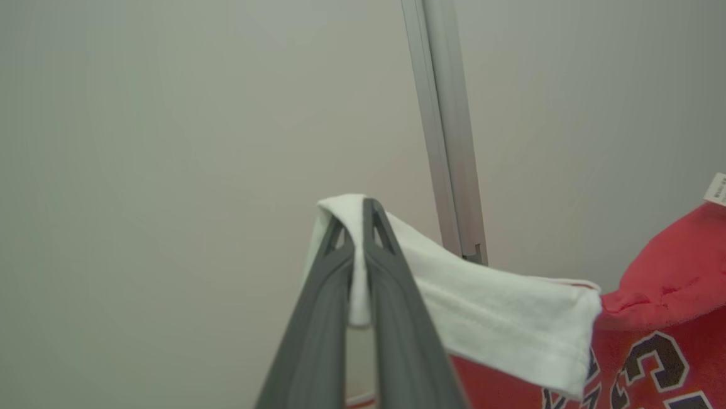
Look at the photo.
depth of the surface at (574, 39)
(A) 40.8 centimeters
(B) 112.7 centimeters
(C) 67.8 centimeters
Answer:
A
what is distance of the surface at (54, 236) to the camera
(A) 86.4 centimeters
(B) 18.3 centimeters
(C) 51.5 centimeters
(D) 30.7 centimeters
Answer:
D
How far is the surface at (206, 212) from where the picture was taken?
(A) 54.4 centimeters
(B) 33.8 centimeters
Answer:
B
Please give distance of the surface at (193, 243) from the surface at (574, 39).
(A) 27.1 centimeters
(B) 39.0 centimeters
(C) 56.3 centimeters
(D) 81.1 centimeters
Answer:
C
